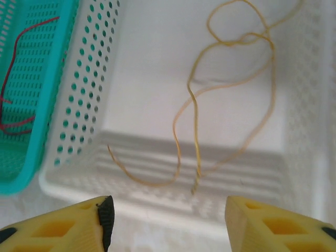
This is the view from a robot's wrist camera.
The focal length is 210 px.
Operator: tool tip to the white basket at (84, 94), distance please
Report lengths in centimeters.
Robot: 20.3
